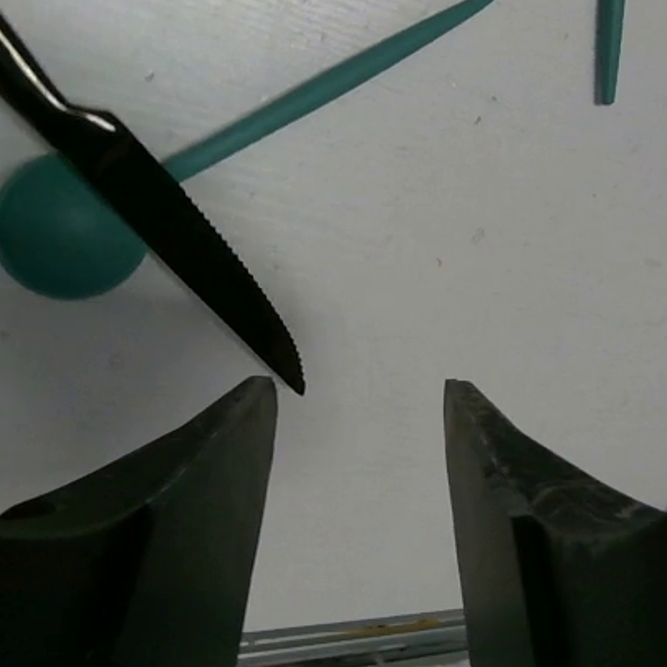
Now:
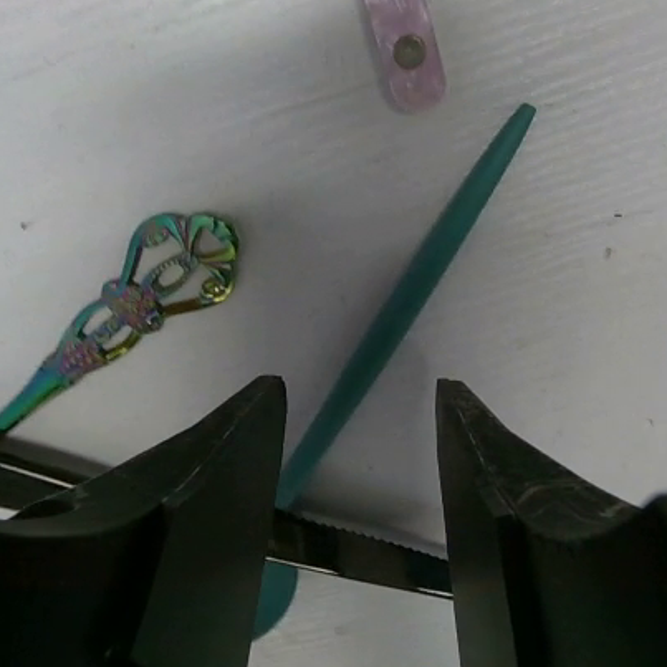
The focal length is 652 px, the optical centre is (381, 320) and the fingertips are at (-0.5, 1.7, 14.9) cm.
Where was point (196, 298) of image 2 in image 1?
out of view
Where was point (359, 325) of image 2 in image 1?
[322, 62]
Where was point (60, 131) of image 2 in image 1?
out of view
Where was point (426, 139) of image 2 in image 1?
out of view
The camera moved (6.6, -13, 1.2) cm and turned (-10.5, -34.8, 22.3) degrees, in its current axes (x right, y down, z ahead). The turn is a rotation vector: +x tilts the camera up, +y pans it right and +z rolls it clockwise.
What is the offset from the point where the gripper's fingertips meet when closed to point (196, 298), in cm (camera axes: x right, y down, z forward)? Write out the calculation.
Match in image 1: out of view, so can't triangulate
Depth by eye ≈ 16.0 cm
Right of the camera = (x − centre x) × depth / focal length = (196 − 381) × 16.0 / 652 = -4.5 cm
Down from the camera = (y − centre y) × depth / focal length = (298 − 320) × 16.0 / 652 = -0.5 cm
Offset = (right, down, depth) − fingertips = (-4.5, -0.5, 16.0) − (-0.5, 1.7, 14.9) = (-4.0, -2.2, 1.1) cm
Between the fingers? no
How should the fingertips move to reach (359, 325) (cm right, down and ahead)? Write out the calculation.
Match in image 1: (322, 62)
Lens distortion: small
With the camera's turn undone = (322, 62) rotated by (10.5, 34.8, -22.3) degrees = (606, -156)
Parallax in y = -156 − 325 = -481 px
Pixels from centre = -156 − 320 = -476 px
Depth = (focal length × move down − pixels from centre × move ahead) / parallax = (652 × (-13) − (-476) × 1.2) / (-481) = (-8476 − (-571.2)) / (-481) = -7904.8 / (-481) = 16.4 cm
Right of the camera = (x − centre x) × depth / focal length = (359 − 381) × 16.4 / 652 = -0.6 cm
Down from the camera = (y − centre y) × depth / focal length = (325 − 320) × 16.4 / 652 = 0.1 cm
Offset = (right, down, depth) − fingertips = (-0.6, 0.1, 16.4) − (-0.5, 1.7, 14.9) = (-0.1, -1.6, 1.5) cm
Between the fingers? no
